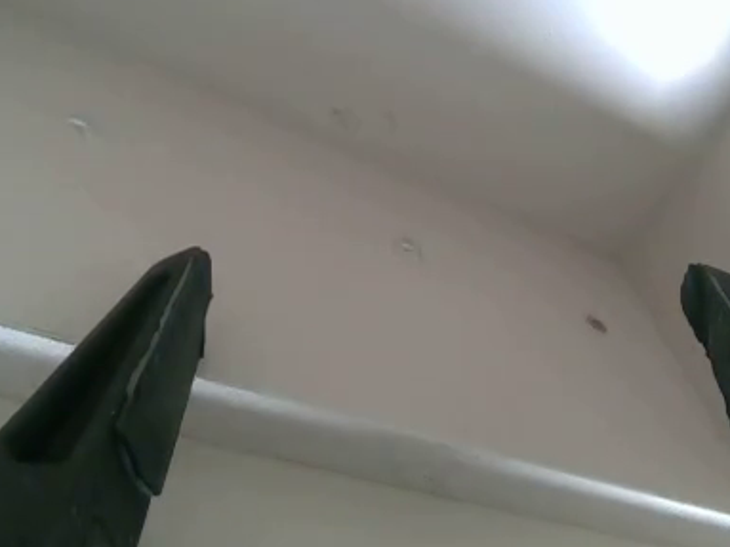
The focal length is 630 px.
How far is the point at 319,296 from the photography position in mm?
161

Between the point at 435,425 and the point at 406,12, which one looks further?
the point at 406,12

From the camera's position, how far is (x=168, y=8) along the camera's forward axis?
0.707ft

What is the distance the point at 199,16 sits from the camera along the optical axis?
21.7cm

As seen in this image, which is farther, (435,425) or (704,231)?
(704,231)

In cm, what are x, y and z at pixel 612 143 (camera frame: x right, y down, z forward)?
(10.1, -5.3, 24.9)

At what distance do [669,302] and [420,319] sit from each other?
0.12m

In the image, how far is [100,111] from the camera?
186mm

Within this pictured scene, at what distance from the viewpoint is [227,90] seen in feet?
0.76

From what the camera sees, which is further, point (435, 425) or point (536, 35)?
point (536, 35)

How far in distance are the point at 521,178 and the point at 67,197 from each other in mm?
173

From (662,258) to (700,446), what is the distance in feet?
0.29

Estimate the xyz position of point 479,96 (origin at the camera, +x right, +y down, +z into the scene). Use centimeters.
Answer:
(4.4, -6.7, 23.7)

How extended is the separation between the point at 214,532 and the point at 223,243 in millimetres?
72

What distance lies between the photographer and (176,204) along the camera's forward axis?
16.6 centimetres

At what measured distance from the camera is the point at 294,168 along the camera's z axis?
0.21m

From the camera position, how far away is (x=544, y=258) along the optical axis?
23.9cm

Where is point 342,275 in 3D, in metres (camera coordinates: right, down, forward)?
(-0.006, 0.001, 0.173)

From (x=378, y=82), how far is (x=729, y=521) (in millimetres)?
181

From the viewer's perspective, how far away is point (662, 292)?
0.23m

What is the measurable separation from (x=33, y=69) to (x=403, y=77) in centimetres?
11.9
